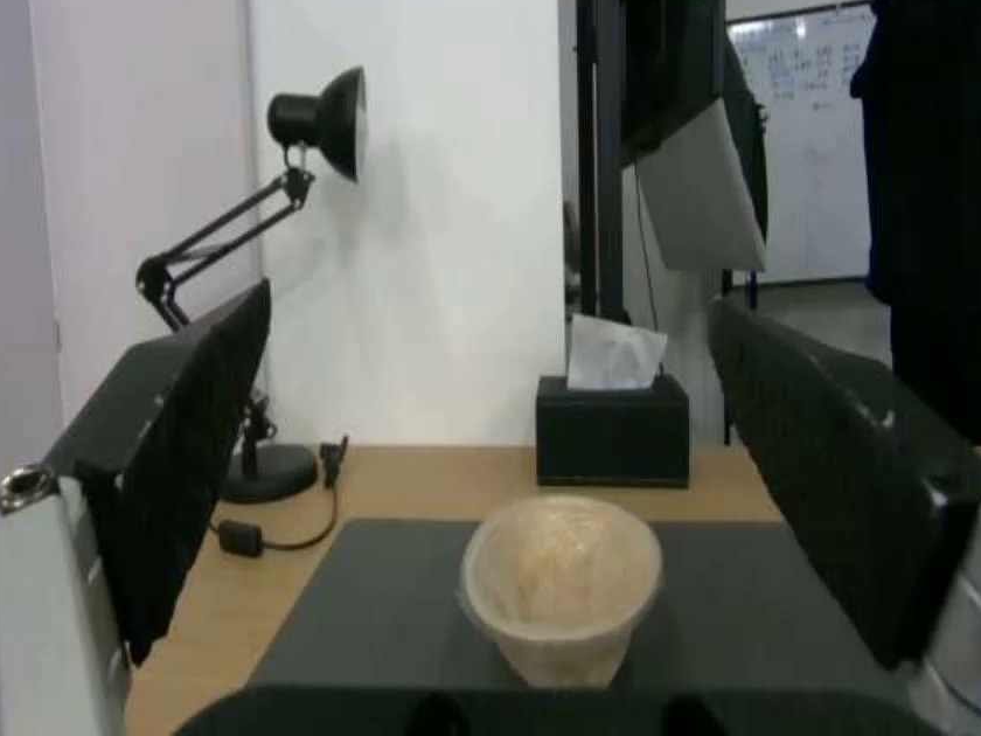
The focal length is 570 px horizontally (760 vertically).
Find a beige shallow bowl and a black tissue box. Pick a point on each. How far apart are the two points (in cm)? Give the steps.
Beige shallow bowl: at (562, 570), depth: about 51.6 cm
Black tissue box: at (625, 439), depth: about 76.0 cm
Difference in the image plane: about 14.5 cm
Depth difference = 76.0 - 51.6 = 24.4 cm
Total distance = sqrt(difference in the image plane^2 + depth difference^2) = sqrt(14.5^2 + 24.4^2) = 28.4 cm
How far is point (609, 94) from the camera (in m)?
0.97
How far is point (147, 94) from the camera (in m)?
1.00
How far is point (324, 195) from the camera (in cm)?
99.2
